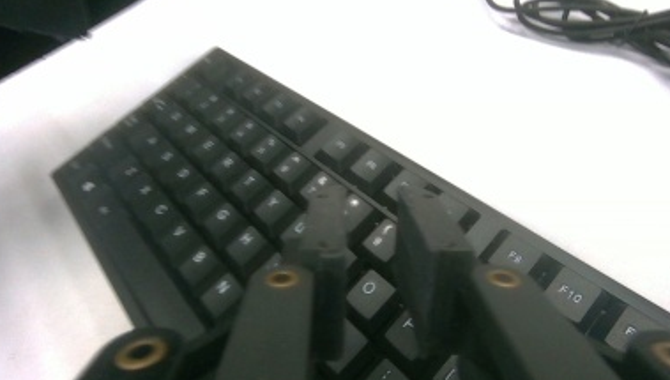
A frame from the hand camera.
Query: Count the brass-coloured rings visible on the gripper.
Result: four
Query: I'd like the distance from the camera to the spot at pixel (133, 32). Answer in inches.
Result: approximately 13 in
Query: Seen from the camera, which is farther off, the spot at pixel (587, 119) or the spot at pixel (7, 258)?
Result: the spot at pixel (7, 258)
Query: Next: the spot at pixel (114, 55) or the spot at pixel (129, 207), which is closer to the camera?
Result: the spot at pixel (129, 207)
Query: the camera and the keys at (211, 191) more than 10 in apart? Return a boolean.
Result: false
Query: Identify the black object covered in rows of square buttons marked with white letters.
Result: a computer keyboard
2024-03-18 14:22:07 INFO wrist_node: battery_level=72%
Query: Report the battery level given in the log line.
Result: 72%
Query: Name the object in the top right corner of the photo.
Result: It is a coiled black cable.
